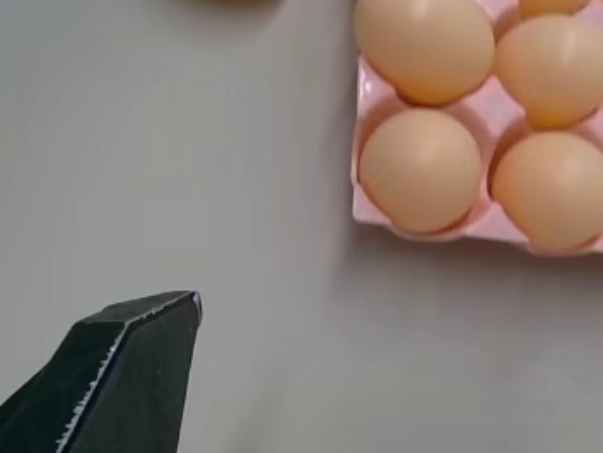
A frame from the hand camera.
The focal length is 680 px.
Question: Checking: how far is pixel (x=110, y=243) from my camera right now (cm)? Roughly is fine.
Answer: 22 centimetres.

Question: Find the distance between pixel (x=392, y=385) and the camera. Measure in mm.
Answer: 210 millimetres.

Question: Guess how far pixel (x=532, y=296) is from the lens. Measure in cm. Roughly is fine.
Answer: 23 centimetres.

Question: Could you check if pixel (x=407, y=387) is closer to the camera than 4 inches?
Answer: No.

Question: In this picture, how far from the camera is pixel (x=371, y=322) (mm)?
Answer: 219 millimetres.

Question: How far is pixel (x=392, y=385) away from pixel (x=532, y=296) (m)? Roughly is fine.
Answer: 0.06 metres.

